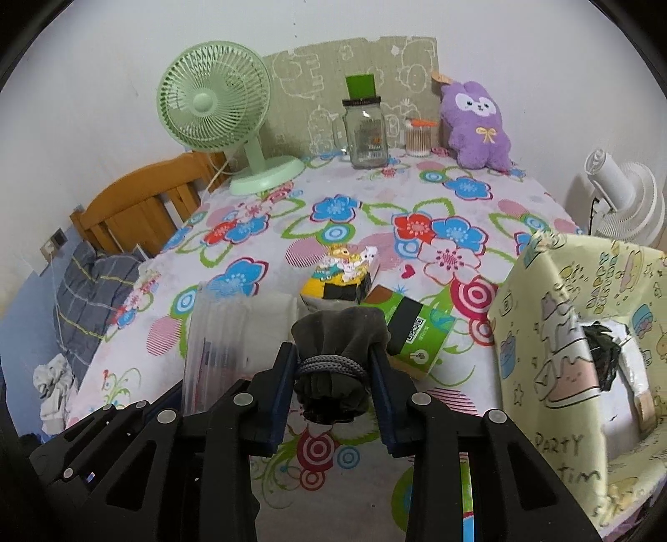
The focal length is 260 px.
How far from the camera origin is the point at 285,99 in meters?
0.476

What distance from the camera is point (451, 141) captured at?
0.410 m

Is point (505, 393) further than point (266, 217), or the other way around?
point (266, 217)

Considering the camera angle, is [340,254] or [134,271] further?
[134,271]

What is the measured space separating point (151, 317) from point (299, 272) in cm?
20.8

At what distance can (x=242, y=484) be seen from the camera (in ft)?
0.156

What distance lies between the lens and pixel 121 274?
2.249ft

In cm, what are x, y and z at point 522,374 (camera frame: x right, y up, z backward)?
(10.9, -5.0, -11.0)

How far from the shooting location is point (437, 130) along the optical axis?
1.576ft

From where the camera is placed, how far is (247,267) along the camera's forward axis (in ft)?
0.988

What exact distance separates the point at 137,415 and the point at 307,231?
0.936 ft

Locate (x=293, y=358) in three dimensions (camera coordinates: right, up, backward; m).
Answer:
(-0.017, -0.032, -0.109)

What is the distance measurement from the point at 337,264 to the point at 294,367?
143mm

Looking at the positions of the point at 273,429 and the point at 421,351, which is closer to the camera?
the point at 273,429

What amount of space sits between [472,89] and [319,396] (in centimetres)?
61.4

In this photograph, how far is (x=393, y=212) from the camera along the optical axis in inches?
12.92

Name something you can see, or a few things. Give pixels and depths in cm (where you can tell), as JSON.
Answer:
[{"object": "yellow-black snack bag", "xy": [337, 279], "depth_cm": 22.6}, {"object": "dark grey drawstring pouch", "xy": [340, 328], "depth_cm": 11.8}, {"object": "yellow cartoon-print box", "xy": [562, 333]}, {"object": "green fan", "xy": [212, 105], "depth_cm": 30.1}, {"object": "packet", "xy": [216, 328], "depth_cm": 13.1}, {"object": "green pack", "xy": [417, 328], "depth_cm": 17.3}]

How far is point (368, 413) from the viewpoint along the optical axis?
162 millimetres
